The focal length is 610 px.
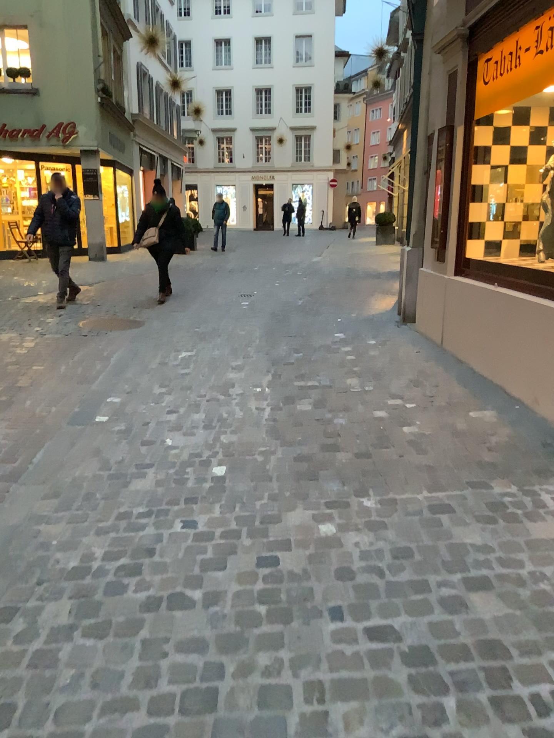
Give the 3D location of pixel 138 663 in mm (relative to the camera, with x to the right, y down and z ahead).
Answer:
(-395, 870, 1755)

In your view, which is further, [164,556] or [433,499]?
[433,499]

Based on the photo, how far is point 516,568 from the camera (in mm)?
2129

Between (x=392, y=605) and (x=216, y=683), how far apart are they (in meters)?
0.62

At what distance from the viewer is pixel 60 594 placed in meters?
2.09

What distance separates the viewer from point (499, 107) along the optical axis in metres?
4.27

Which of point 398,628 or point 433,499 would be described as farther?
point 433,499

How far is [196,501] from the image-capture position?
2.72m

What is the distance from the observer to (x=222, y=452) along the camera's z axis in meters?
3.26

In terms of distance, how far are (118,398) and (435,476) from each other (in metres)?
2.31

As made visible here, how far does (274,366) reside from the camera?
4.90 metres

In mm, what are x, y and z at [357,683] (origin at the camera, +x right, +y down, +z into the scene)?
(222, 875, 1655)

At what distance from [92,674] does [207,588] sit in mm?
475

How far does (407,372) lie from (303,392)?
89 cm

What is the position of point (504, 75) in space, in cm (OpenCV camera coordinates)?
(158, -197, 420)

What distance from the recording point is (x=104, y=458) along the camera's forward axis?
3.21 meters

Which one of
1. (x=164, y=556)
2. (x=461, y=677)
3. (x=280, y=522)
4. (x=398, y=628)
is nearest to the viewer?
(x=461, y=677)

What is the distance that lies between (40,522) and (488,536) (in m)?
1.82

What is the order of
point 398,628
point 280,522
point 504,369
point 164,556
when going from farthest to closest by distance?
1. point 504,369
2. point 280,522
3. point 164,556
4. point 398,628

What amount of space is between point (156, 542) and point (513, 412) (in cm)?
233

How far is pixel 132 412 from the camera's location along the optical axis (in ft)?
12.9

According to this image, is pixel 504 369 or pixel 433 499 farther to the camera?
pixel 504 369

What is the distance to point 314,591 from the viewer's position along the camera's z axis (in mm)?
2053
